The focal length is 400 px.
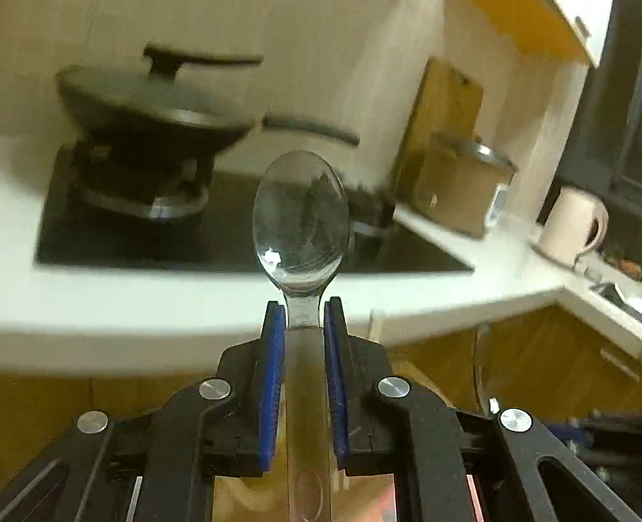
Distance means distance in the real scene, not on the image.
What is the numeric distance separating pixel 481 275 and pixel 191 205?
0.562m

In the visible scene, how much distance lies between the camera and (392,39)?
3.146 ft

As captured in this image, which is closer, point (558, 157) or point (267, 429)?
point (267, 429)

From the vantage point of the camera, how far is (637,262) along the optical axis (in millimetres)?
1203

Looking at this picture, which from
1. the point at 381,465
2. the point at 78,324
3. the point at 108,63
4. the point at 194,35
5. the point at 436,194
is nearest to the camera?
the point at 381,465

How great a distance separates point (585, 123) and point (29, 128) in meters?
1.998

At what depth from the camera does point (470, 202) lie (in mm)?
968

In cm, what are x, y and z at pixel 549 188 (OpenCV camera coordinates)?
(101.7, -29.5, 151.4)

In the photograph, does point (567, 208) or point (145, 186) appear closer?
point (145, 186)

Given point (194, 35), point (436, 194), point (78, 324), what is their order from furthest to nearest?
1. point (436, 194)
2. point (194, 35)
3. point (78, 324)

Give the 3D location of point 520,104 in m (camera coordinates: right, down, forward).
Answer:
(0.786, -0.584, 1.301)

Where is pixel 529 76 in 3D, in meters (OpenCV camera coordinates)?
(0.826, -0.692, 1.256)

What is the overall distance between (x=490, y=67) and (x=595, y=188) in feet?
2.320

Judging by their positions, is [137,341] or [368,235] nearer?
[137,341]

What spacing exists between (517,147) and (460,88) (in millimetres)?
365

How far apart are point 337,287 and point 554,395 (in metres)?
0.842

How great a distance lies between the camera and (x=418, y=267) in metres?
0.661

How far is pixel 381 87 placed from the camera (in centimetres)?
102.3

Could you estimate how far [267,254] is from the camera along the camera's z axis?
0.137 meters

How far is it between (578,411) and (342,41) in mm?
1175

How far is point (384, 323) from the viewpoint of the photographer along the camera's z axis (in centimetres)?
48.4

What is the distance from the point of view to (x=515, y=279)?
2.620 feet

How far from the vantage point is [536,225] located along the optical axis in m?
1.516
